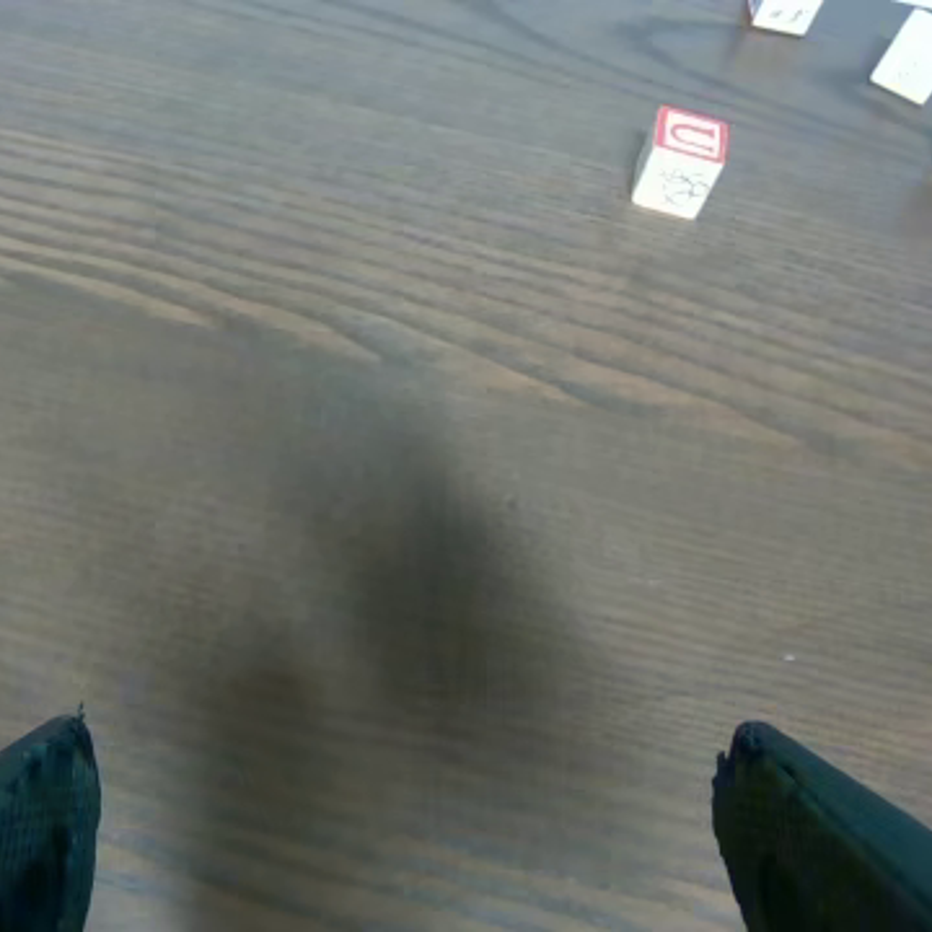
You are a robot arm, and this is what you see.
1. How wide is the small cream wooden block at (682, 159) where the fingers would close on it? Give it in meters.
About 0.032 meters.
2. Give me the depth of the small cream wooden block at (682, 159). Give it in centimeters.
About 34.5 centimeters.
